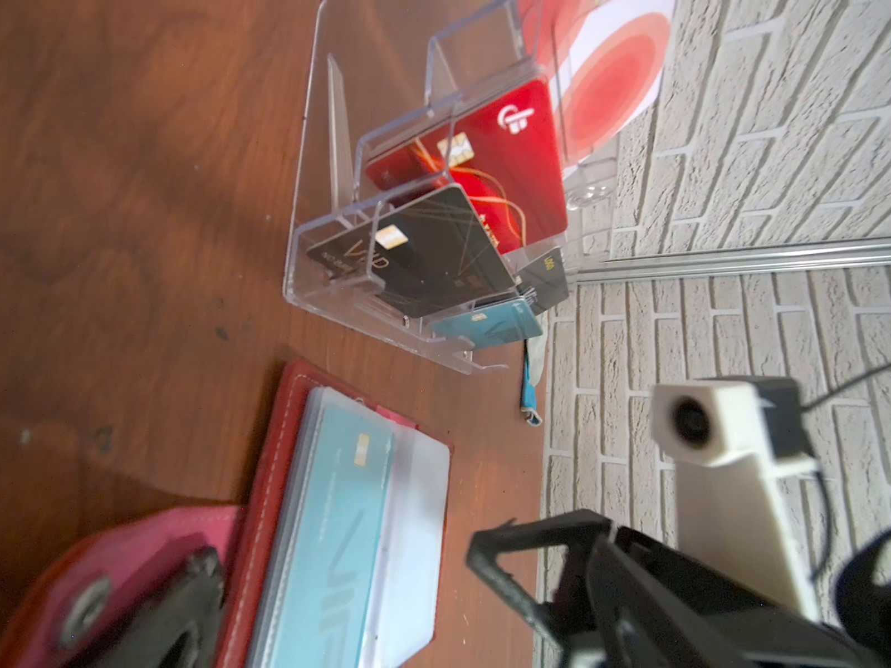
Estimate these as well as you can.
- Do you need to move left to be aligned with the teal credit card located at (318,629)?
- Yep.
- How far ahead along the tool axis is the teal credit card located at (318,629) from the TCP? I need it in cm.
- Approximately 0.8 cm.
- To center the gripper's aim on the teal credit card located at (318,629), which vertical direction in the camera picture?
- Down.
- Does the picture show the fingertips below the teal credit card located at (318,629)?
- Nope.
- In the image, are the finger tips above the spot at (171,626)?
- Yep.
